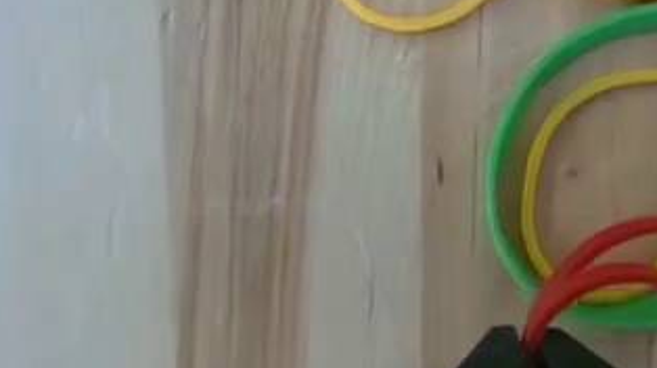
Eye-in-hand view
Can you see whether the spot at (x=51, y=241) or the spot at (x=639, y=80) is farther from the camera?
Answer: the spot at (x=51, y=241)
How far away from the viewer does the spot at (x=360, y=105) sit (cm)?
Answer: 11.5 cm
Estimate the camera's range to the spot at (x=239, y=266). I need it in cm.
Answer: 12.1 cm
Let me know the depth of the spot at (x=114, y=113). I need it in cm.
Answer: 12.4 cm
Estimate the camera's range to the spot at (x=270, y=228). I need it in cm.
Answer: 12.0 cm
